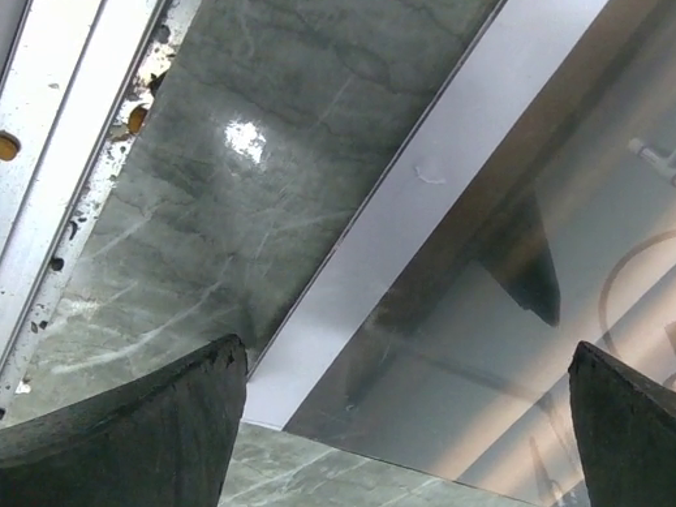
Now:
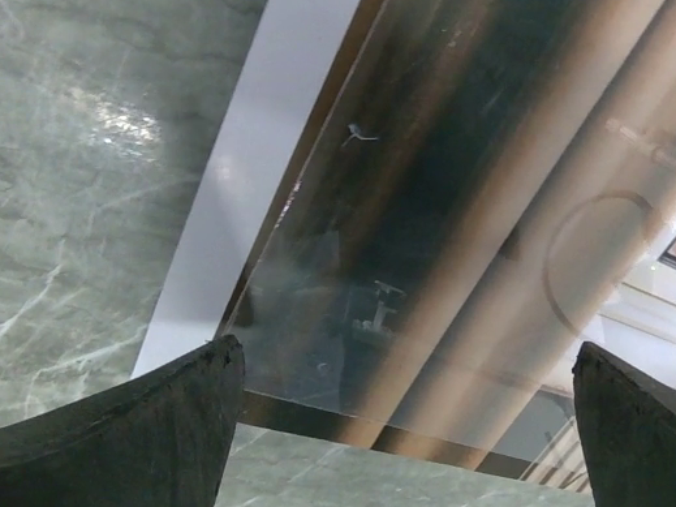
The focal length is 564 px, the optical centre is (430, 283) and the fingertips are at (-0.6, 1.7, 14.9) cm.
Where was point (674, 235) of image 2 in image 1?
out of view
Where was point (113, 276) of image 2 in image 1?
[270, 297]
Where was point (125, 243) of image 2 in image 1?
[291, 266]
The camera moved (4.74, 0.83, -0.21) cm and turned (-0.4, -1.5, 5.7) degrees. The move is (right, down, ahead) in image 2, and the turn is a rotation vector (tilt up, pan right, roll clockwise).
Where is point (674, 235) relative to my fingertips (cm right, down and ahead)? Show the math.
Match in image 1: out of view, so can't triangulate
Depth ≈ 17.0 cm
Right of the camera = (x - centre x) · depth / focal length = (674 - 430) · 17.0 / 564 = 7.4 cm
Down from the camera = (y - centre y) · depth / focal length = (235 - 283) · 17.0 / 564 = -1.4 cm
Offset = (right, down, depth) - fingertips = (7.4, -1.4, 17.0) - (-0.6, 1.7, 14.9) = (8.0, -3.1, 2.1) cm
Between the fingers? no
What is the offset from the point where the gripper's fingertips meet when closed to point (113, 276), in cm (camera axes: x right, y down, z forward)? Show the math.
Match in image 1: (270, 297)
Lens distortion: small
Without the rotation = (270, 297) rotated by (0.4, 1.5, -5.7) degrees = (288, 308)
Shift in x = 288 - 113 = 175 px
Pixels from centre = 288 - 430 = -142 px
Depth = (focal length · move right - pixels from centre · move ahead) / shift = (564 · 4.74 - (-142) · (-0.21)) / 175 = (2673.36 - 29.82) / 175 = 2643.54 / 175 = 15.1 cm
Right of the camera = (x - centre x) · depth / focal length = (113 - 430) · 15.1 / 564 = -8.5 cm
Down from the camera = (y - centre y) · depth / focal length = (276 - 283) · 15.1 / 564 = -0.2 cm
Offset = (right, down, depth) - fingertips = (-8.5, -0.2, 15.1) - (-0.6, 1.7, 14.9) = (-7.9, -1.9, 0.2) cm
Between the fingers? no
